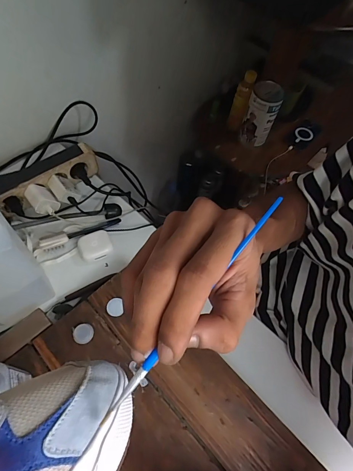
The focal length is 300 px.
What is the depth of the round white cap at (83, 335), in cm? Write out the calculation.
Edge pixels: (72, 334), (94, 334)
True span ≈ 3.1 cm
Span in the image = 94 − 72 = 22 px
Depth = focal length × true span / span in the image = 300 × 3.1 / 22 = 42.3 cm
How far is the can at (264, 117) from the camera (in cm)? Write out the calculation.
Edge pixels: (272, 81), (250, 146)
True span ≈ 19.4 cm
Span in the image = √((272 − 250)² + (146 − 81)²) = 69 px
Depth = focal length × true span / span in the image = 300 × 19.4 / 69 = 84.3 cm
